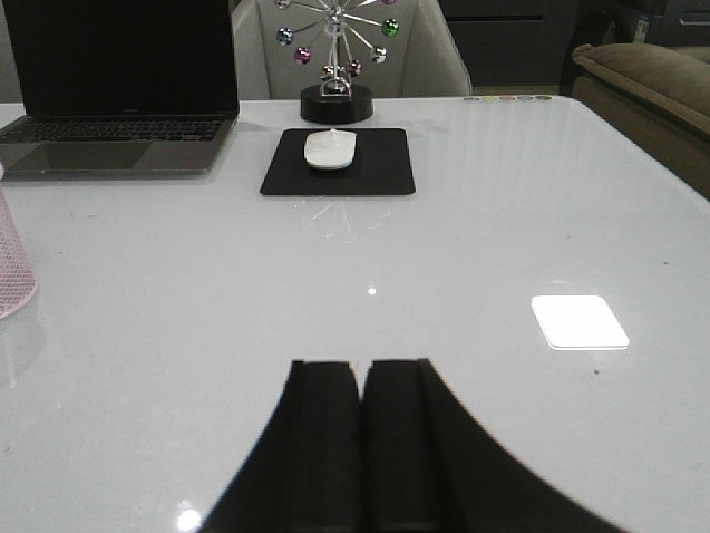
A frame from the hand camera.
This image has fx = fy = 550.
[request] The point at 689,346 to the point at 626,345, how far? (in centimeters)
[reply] about 4.0 cm
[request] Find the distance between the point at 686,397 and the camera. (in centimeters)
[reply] about 32.9 cm
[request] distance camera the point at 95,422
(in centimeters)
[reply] about 31.8 cm
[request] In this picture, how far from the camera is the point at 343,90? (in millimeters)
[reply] about 776 mm
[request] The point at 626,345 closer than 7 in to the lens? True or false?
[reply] false
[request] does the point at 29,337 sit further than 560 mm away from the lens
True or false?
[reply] false
